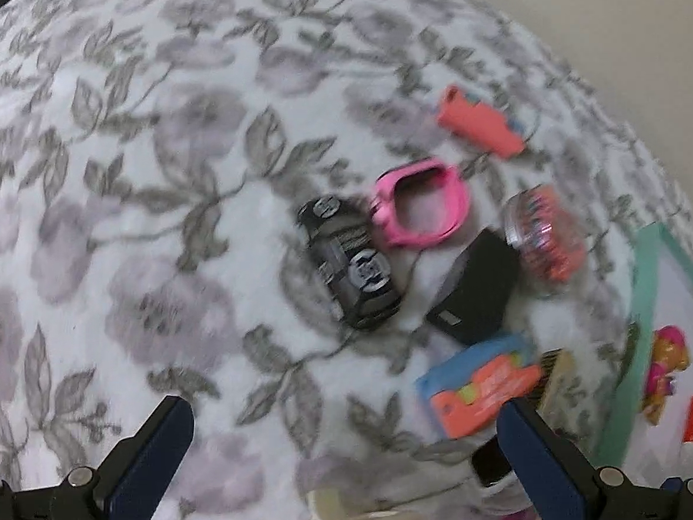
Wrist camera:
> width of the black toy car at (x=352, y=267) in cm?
3.2 cm
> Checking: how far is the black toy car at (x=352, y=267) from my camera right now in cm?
16.7 cm
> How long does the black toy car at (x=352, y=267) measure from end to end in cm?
7.4 cm
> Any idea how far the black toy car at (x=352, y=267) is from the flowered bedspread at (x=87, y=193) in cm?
16.7 cm
